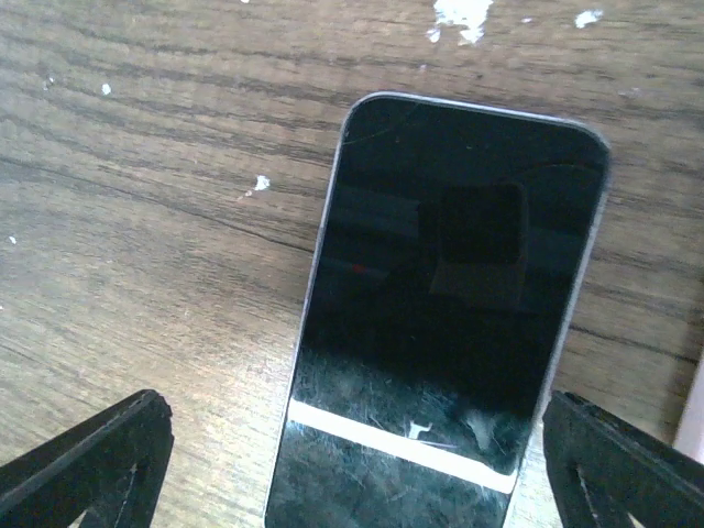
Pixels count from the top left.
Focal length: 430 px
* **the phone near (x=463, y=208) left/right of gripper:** Right
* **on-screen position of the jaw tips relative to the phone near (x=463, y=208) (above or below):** Below
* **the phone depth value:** 11.5 centimetres
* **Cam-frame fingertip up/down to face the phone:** Up
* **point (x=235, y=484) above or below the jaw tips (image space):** Below
